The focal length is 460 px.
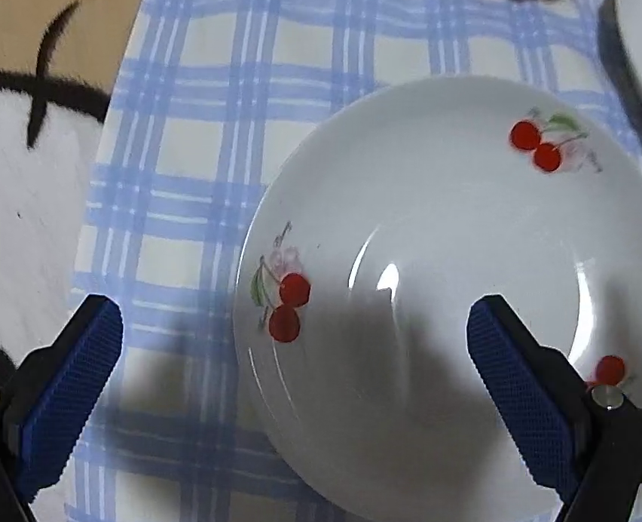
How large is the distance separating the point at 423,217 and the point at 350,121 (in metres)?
0.050

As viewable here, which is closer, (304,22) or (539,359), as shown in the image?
(539,359)

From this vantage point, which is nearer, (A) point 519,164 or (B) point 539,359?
(B) point 539,359

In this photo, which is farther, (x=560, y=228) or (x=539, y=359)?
(x=560, y=228)

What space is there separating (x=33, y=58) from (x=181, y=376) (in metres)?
0.185

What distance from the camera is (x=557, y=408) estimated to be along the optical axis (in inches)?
2.82

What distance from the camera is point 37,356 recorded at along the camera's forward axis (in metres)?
0.078

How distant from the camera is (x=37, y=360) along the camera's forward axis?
0.077m

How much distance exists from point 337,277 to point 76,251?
114mm

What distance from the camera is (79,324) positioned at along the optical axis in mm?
89

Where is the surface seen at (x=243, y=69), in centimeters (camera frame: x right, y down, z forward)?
(-3.5, -8.6, 19.7)

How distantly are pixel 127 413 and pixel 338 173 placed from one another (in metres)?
0.131

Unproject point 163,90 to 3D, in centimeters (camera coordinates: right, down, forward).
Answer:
(-7.3, -7.7, 19.6)

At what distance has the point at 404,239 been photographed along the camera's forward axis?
0.187 meters

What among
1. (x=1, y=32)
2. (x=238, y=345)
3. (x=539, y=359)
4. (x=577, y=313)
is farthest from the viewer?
(x=1, y=32)

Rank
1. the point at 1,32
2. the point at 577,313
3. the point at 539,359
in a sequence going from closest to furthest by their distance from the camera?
the point at 539,359, the point at 577,313, the point at 1,32

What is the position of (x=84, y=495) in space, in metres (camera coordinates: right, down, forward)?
(-0.100, 0.109, 0.168)

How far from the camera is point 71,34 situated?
20.2 cm

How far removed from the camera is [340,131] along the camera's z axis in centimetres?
17.0

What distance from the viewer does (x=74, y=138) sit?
19.4 centimetres

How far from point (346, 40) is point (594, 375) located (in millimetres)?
191

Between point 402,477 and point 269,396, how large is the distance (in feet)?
0.202

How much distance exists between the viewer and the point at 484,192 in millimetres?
191
